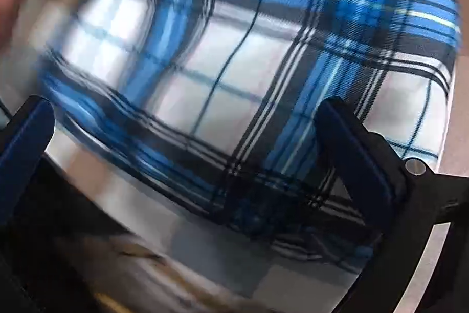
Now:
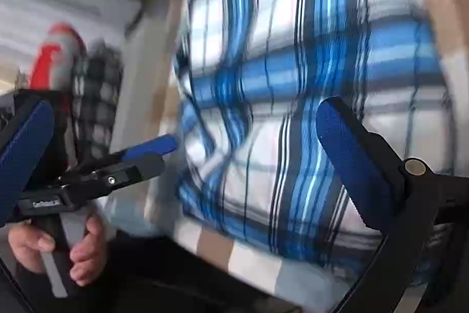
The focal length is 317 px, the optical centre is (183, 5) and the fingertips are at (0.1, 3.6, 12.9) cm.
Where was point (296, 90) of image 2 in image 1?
[304, 8]
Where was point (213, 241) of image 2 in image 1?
[89, 163]
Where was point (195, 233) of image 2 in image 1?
[65, 149]
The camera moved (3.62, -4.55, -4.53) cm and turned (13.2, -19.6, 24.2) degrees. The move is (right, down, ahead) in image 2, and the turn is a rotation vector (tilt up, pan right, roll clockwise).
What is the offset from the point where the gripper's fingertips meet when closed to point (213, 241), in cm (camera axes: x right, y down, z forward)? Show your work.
In image 1: (89, 163)
Lens distortion: too large to triangulate
Depth ~ 24.6 cm
Right of the camera ~ 2.9 cm
Down from the camera ~ 23.1 cm
Offset = (right, down, depth) - fingertips = (2.9, 23.1, 24.6) - (0.1, 3.6, 12.9) = (2.8, 19.5, 11.7) cm
Would the fingertips close on that exact spot? no
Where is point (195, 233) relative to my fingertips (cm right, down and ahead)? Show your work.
In image 1: (65, 149)
Lens distortion: too large to triangulate
Depth ~ 27.5 cm
Right of the camera ~ 1.3 cm
Down from the camera ~ 24.5 cm
Offset = (right, down, depth) - fingertips = (1.3, 24.5, 27.5) - (0.1, 3.6, 12.9) = (1.2, 20.9, 14.6) cm
Would the fingertips close on that exact spot? no
